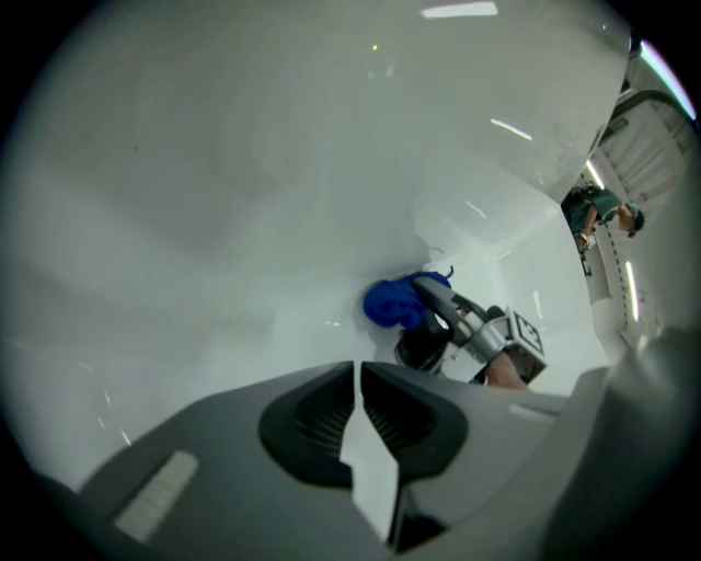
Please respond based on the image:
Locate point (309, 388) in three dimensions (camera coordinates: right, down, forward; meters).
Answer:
(-0.020, 0.047, 0.064)

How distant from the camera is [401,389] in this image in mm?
66

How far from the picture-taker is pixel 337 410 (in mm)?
82

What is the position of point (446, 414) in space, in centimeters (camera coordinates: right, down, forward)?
(3.2, 4.6, 4.4)

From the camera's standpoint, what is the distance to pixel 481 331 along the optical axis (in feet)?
0.455

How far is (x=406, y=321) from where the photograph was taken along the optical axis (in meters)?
0.201

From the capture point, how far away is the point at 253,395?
0.054 meters

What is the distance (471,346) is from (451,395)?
11.6 centimetres

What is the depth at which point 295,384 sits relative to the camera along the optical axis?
0.067 m

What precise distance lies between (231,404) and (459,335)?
0.205m

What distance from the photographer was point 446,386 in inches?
2.42

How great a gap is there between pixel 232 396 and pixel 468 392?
9.6cm

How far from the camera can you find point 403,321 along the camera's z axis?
203 millimetres

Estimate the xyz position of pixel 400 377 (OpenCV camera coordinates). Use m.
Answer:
(0.023, 0.048, 0.075)

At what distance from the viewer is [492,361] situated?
0.131m
